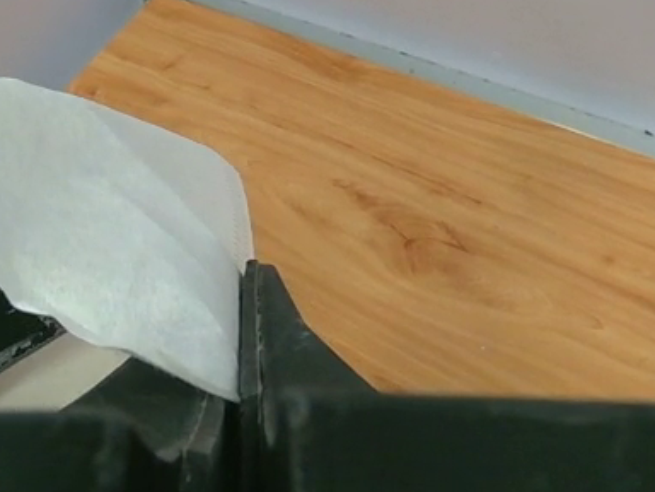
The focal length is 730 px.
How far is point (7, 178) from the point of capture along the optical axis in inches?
3.98

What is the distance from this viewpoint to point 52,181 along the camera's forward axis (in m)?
0.10

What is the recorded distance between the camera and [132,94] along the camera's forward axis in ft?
2.42

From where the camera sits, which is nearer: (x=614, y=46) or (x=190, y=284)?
(x=190, y=284)

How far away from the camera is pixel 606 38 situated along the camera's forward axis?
0.57m

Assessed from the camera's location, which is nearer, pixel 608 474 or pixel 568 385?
pixel 608 474

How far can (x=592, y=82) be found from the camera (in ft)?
2.01

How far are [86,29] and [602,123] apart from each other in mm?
558

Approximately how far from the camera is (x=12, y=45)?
738 millimetres

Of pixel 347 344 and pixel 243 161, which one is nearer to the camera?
pixel 347 344

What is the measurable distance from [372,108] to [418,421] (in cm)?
65.1

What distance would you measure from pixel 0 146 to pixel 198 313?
0.04 m

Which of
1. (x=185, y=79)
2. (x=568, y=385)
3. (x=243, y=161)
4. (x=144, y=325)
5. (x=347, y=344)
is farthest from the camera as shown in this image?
(x=185, y=79)

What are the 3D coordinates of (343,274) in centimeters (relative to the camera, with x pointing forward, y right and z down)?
(59.1, 1.1, 2.1)

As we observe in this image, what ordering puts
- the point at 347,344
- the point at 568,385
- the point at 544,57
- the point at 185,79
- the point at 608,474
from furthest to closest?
the point at 185,79
the point at 544,57
the point at 347,344
the point at 568,385
the point at 608,474

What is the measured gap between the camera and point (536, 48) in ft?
2.02

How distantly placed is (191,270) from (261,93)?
0.62 m

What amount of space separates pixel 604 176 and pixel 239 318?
1.776 ft

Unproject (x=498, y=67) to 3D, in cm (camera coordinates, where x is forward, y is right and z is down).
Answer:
(65.8, 14.9, -15.8)

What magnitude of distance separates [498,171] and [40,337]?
0.52 meters

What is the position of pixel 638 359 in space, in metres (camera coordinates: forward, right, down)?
(0.521, 0.204, 0.074)

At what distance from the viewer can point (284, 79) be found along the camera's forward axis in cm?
71.1

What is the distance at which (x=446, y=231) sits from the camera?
594 mm
